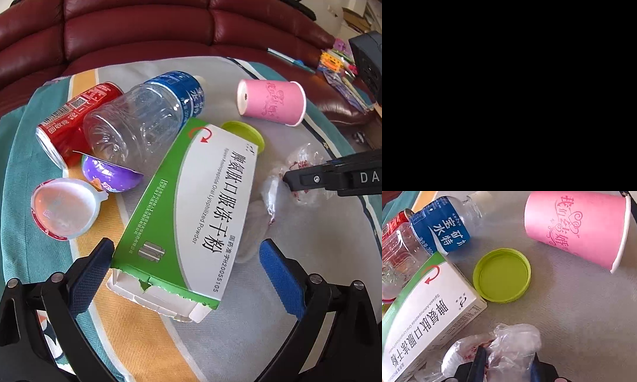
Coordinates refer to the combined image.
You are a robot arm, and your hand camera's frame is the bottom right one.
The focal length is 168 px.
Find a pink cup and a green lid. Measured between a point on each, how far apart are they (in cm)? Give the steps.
Pink cup: pixel (579, 228), depth ≈ 10.5 cm
Green lid: pixel (502, 275), depth ≈ 16.2 cm
Difference in the image plane ≈ 6.4 cm
Depth difference = 16.2 - 10.5 = 5.7 cm
Straight-line distance = √(difference in the image plane² + depth difference²) = √(6.4² + 5.7²) = 8.6 cm
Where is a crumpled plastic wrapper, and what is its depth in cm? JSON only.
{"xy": [511, 348], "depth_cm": 11.0}
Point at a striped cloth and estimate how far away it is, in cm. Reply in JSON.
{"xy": [563, 324], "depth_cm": 14.1}
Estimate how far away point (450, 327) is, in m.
0.14
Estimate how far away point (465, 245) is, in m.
0.19
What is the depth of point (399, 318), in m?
0.14
